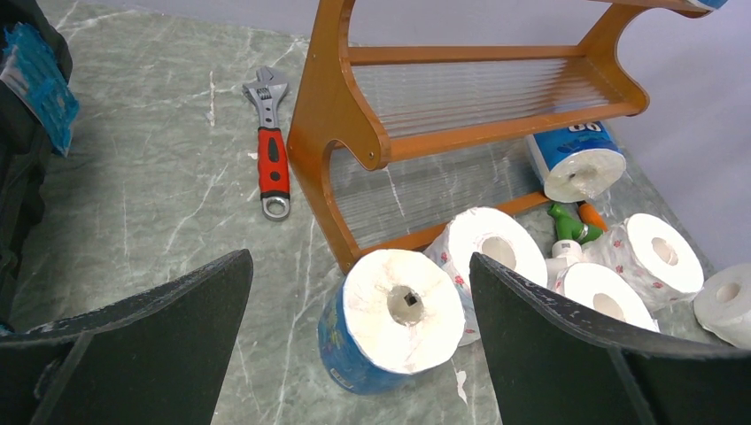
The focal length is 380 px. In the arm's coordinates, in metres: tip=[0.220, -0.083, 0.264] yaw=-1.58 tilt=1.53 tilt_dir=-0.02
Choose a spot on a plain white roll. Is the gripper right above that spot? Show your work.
Plain white roll: pixel (483, 230)
Spot straight below the gripper: (270, 393)
Offset right in the image ≈ 0.169 m
Offset up in the image ≈ 0.140 m
Image right, in the arm's axes = (cos(yaw), sin(yaw)) = (cos(-1.58), sin(-1.58)) = (-0.009, -1.000)
Image up, in the arm's axes = (-sin(yaw), cos(yaw)) = (1.000, -0.009)
Move = offset right · image right + offset up · image up = 0.169 · (-0.009, -1.000) + 0.140 · (1.000, -0.009) = (0.138, -0.170) m
New position = tip + move = (0.220, -0.083) + (0.138, -0.170) = (0.358, -0.253) m
Distance to move = √(0.138² + (-0.170)²) = 0.219 m
Lined up (within 0.02 m)? 0.219 ≥ 0.02, so no
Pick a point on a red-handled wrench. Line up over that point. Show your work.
Red-handled wrench: pixel (264, 92)
Spot straight below the gripper: (270, 393)
Offset right in the image ≈ -0.075 m
Offset up in the image ≈ 0.372 m
Image right, in the arm's axes = (cos(yaw), sin(yaw)) = (cos(-1.58), sin(-1.58)) = (-0.009, -1.000)
Image up, in the arm's axes = (-sin(yaw), cos(yaw)) = (1.000, -0.009)
Move = offset right · image right + offset up · image up = -0.075 · (-0.009, -1.000) + 0.372 · (1.000, -0.009) = (0.373, 0.072) m
New position = tip + move = (0.220, -0.083) + (0.373, 0.072) = (0.593, -0.011) m
Distance to move = √(0.373² + 0.072²) = 0.380 m
Already lined up (within 0.02 m)? 0.380 ≥ 0.02, so no
